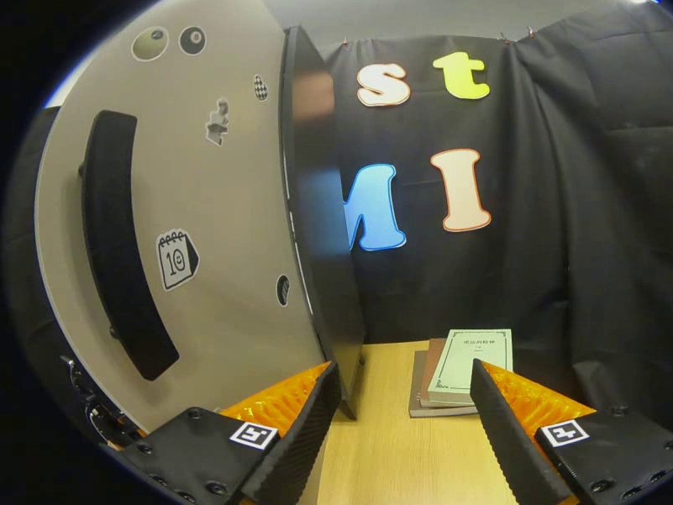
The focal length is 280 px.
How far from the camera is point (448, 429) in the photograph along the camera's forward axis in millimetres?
378

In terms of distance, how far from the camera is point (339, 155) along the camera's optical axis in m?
0.814

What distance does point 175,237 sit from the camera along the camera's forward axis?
0.180m

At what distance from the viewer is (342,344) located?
1.626 ft

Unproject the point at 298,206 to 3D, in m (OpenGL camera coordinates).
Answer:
(-0.057, 0.075, -0.386)

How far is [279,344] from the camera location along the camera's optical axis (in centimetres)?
31.1

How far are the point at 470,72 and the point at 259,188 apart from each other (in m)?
0.927

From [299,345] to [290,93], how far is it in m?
0.425

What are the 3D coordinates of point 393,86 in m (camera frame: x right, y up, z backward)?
(0.156, 0.657, -0.757)

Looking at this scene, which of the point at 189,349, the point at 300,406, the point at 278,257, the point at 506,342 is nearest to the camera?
the point at 300,406

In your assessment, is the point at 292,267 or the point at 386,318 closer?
the point at 292,267

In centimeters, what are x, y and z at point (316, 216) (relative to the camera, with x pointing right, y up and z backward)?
(-3.6, 6.9, -45.9)

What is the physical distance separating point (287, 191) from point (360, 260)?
502 mm

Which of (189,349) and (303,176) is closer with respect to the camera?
(189,349)

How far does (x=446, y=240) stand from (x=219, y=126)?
72.9 centimetres

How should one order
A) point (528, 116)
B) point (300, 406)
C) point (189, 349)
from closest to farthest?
point (300, 406) < point (189, 349) < point (528, 116)

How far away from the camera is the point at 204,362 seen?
0.597 feet

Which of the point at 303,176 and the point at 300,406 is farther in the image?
the point at 303,176

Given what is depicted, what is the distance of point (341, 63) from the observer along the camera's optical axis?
0.809m

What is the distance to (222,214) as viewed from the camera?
0.796 ft

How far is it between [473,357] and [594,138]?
2.514 ft

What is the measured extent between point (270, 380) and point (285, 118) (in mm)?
397

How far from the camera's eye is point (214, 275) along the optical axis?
0.741ft
